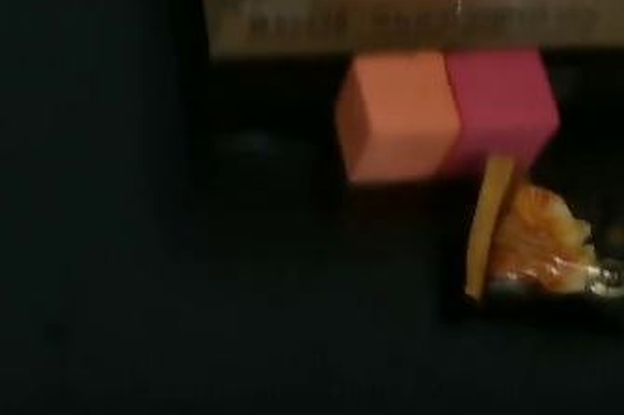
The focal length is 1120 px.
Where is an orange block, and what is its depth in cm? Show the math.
Position in the image: (395, 108)
Endpoints: (393, 55), (402, 181)
Apparent size = √((402 − 393)² + (181 − 55)²) = 126 px
True size ≈ 4.9 cm
Distance = focal length × true size / apparent size = 1120 × 4.9 / 126 = 43.6 cm
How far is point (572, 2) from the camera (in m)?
0.455
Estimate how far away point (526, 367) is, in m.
0.418
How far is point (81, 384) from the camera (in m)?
0.397
